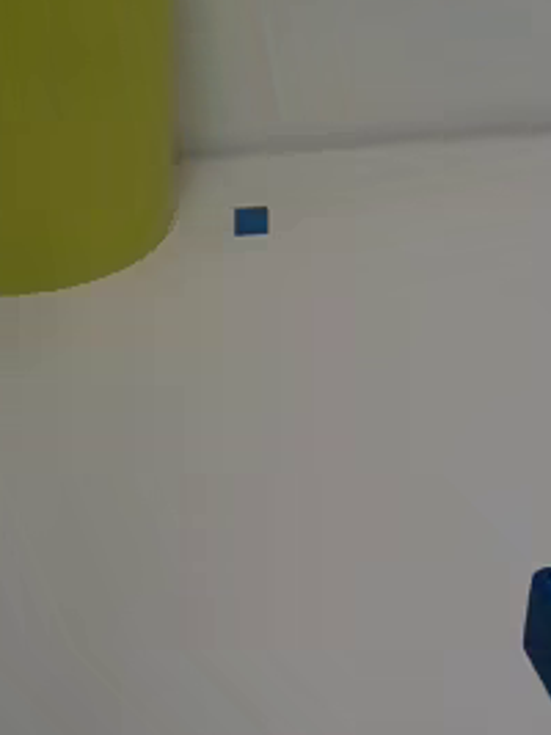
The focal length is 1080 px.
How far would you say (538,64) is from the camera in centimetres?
68.7

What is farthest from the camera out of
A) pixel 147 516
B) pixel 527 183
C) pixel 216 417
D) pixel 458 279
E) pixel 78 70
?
pixel 527 183

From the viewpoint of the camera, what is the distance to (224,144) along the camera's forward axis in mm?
699

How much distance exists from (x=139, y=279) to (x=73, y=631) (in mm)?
247

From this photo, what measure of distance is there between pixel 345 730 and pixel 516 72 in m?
0.49

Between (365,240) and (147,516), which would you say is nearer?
(147,516)

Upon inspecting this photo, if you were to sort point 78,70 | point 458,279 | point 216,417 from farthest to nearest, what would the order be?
point 458,279 → point 78,70 → point 216,417

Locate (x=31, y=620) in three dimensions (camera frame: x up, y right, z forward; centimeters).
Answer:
(-8.2, -7.9, 34.9)

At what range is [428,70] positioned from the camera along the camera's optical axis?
683 millimetres

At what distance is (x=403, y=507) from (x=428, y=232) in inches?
9.16

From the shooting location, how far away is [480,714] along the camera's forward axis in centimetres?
31.8

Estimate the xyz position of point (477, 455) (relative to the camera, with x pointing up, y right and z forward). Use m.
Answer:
(-0.032, 0.075, 0.421)

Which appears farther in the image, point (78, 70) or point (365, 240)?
point (365, 240)

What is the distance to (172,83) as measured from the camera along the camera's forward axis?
1.850 feet

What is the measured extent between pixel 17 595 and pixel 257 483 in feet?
0.33

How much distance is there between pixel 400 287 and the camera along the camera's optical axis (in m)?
0.54

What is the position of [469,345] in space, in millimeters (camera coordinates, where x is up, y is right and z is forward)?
(10, 83, 488)

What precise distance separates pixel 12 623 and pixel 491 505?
6.72 inches

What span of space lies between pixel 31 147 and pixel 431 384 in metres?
0.21

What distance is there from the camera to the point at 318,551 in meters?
0.38

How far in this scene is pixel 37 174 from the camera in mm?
509

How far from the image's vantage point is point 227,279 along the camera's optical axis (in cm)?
55.1

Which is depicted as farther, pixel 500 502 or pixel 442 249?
pixel 442 249
